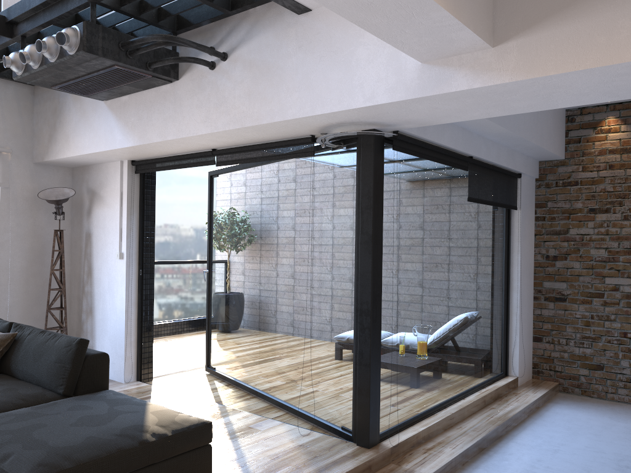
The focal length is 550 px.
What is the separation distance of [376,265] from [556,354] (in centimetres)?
321

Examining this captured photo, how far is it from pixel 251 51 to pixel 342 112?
33.2 inches

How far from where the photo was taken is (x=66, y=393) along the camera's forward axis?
3.34 metres

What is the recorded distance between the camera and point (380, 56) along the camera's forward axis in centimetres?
288

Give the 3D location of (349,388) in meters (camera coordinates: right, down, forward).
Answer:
(0.23, 0.97, 3.71)

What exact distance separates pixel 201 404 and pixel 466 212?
2751mm

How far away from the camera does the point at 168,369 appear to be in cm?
575

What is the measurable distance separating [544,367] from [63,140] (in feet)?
17.3

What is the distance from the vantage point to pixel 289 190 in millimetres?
4356

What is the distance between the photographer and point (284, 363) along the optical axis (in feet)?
14.4

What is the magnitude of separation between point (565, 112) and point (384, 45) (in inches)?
142

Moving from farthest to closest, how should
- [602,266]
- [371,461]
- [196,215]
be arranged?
[196,215] > [602,266] > [371,461]

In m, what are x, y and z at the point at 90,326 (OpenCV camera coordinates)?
(-2.21, 0.80, 5.37)

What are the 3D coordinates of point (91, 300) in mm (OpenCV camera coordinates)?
(-2201, 544, 5369)

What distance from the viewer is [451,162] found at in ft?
14.0

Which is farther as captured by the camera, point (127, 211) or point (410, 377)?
point (127, 211)

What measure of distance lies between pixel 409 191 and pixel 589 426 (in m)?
2.62

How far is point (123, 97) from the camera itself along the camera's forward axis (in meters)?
4.36

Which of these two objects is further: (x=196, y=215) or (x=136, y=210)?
(x=196, y=215)

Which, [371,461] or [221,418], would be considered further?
[221,418]

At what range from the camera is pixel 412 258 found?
400cm

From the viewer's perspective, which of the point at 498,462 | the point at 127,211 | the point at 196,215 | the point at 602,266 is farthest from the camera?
the point at 196,215

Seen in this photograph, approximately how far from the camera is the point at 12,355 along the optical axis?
3.78m
